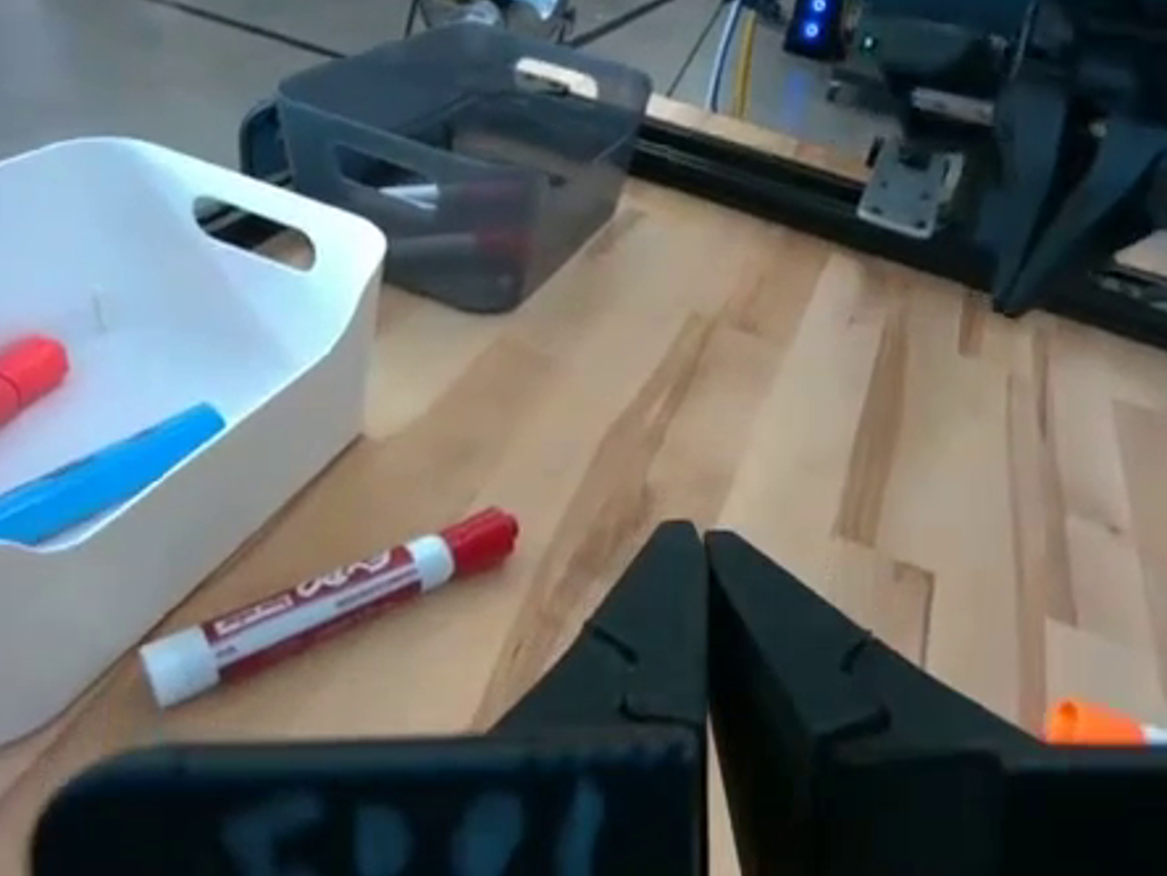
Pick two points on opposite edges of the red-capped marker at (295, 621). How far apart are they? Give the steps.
True size: about 11.6 cm
Opposite edges: (148, 679), (515, 535)
Size in the image = sqrt((515 - 148)^2 + (679 - 535)^2) = 394 px
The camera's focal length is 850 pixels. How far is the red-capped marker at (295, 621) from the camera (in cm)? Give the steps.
Distance = focal length * true size / size in the image = 850 * 11.6 / 394 = 25.0 cm
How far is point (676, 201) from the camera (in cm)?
56.8
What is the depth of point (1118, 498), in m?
0.40
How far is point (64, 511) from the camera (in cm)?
26.7
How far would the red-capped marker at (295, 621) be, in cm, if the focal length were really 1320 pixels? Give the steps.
Distance = focal length * true size / size in the image = 1320 * 11.6 / 394 = 38.9 cm
